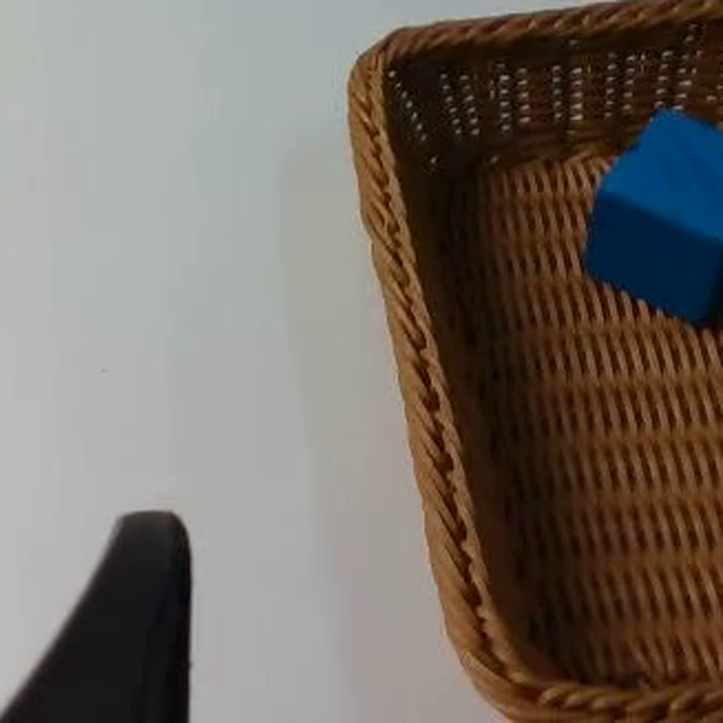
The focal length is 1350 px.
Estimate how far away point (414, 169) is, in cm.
56.8
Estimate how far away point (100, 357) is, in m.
0.55
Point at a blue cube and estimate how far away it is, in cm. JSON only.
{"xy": [677, 215], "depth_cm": 48.4}
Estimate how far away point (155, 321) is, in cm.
55.8
